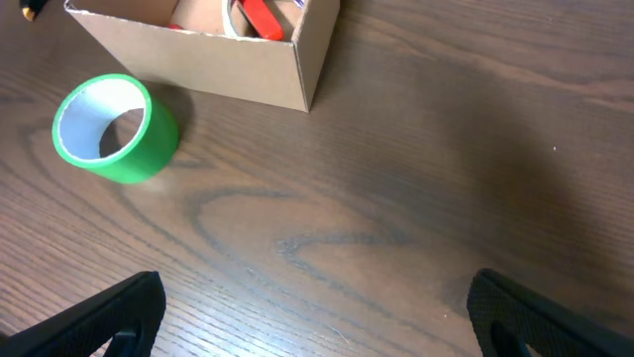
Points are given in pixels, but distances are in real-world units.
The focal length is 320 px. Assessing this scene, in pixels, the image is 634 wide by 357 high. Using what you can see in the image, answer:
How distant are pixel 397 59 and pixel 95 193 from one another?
0.324 m

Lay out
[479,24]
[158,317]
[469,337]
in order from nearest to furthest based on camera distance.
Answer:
[158,317], [469,337], [479,24]

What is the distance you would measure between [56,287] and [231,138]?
0.663ft

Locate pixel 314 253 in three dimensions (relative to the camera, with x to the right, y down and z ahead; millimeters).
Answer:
(0, 65, 273)

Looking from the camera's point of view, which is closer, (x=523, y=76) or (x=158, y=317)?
(x=158, y=317)

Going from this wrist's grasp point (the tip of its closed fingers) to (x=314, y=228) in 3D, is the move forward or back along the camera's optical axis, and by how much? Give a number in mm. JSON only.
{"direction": "forward", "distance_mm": 185}

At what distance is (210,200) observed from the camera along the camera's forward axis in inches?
11.59

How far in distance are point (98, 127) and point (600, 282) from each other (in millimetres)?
463

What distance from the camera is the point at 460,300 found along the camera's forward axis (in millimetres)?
254

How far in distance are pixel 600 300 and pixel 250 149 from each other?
0.314 metres

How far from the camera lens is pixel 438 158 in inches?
11.43

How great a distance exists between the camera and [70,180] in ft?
1.022

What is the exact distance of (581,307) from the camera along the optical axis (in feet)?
0.807

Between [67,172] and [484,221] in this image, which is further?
[67,172]

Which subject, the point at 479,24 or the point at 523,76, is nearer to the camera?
the point at 523,76

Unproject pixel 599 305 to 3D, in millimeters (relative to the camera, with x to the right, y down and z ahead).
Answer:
(220, 99, 245)

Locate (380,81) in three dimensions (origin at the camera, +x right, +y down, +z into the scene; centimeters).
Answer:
(6.6, -9.4, 31.8)

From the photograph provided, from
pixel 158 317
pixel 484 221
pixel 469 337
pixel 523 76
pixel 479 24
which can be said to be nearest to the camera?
pixel 158 317

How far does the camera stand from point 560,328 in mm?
61

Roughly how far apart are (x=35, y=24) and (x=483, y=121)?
0.509m

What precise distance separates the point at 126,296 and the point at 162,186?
24.2cm

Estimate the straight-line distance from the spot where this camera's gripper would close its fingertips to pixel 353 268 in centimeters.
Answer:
18.1

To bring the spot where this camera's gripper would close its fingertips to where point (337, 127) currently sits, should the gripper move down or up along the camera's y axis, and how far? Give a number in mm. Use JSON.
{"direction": "up", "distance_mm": 82}

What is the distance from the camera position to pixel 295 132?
30.8cm

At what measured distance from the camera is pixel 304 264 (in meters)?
0.272

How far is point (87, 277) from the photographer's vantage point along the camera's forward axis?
28.2 centimetres

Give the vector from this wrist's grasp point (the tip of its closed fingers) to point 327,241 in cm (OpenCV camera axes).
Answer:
(1.2, 2.0, 18.1)
